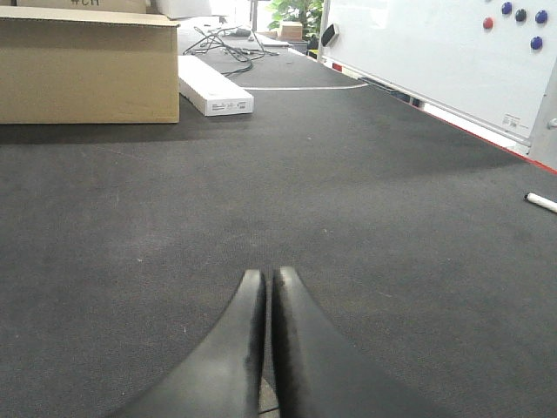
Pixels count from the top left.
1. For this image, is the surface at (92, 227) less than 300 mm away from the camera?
No
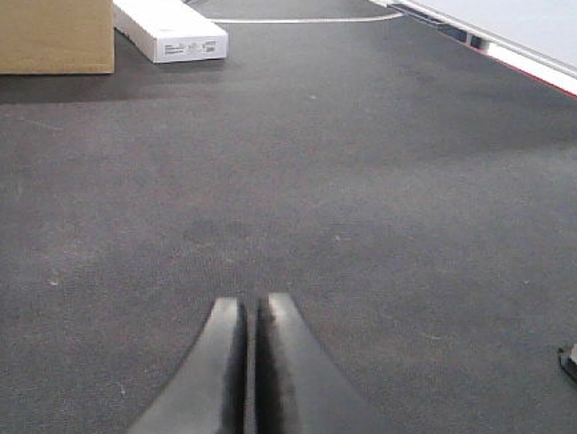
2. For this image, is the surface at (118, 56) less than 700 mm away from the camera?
No
